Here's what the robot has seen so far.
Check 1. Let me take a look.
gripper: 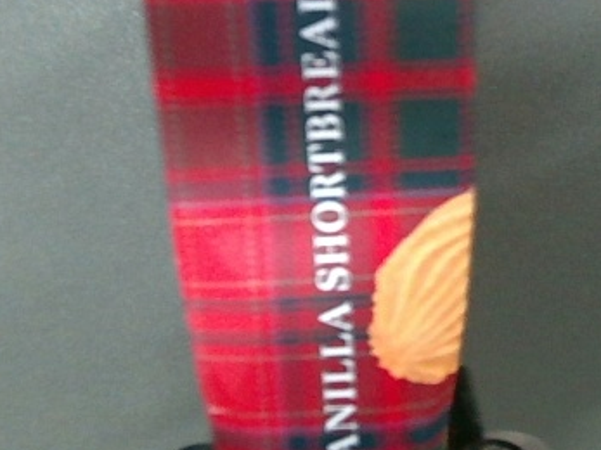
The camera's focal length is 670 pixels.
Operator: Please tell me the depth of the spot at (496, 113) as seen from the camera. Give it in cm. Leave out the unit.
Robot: 18.1
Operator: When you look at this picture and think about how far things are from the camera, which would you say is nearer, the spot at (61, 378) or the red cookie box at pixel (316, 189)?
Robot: red cookie box at pixel (316, 189)
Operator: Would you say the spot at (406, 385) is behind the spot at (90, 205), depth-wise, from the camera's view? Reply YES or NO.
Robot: NO
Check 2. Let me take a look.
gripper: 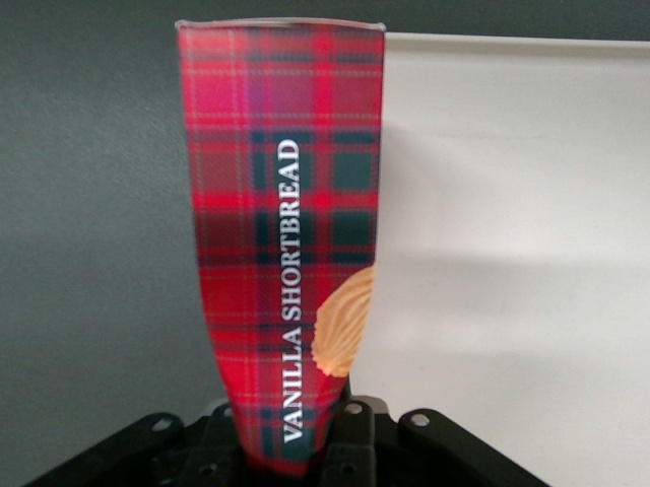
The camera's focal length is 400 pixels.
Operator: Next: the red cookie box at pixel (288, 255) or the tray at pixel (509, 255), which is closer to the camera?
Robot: red cookie box
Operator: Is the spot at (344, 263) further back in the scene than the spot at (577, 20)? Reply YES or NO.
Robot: NO
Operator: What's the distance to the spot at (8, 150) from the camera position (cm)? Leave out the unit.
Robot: 20.6
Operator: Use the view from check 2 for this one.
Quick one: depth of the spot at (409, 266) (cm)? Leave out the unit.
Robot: 22.1
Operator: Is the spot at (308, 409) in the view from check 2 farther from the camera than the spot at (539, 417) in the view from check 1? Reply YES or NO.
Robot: NO
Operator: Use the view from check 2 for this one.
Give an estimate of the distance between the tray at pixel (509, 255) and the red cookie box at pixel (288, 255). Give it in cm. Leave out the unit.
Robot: 17.4
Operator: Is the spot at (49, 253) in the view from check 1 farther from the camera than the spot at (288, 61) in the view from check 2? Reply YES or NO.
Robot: YES
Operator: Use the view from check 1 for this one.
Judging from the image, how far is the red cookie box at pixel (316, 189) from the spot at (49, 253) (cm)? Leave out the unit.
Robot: 13.9
